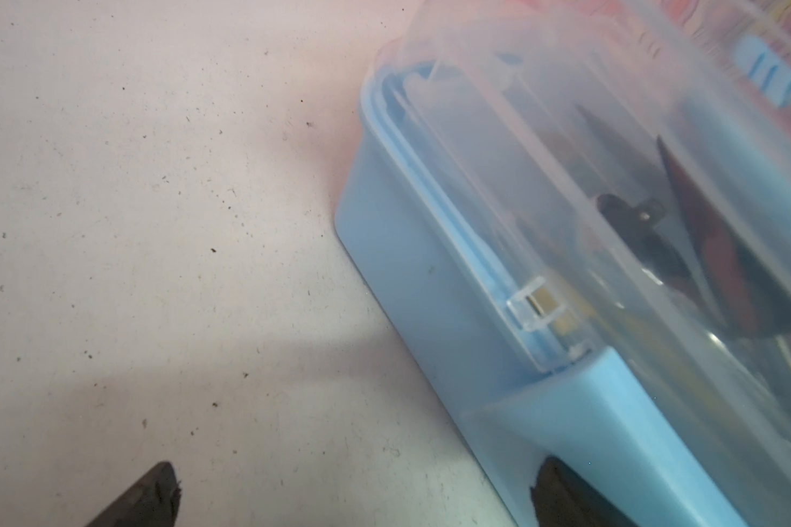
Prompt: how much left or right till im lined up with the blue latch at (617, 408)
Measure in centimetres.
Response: right: 5.9

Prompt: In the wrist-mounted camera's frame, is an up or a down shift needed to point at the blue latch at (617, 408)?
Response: up

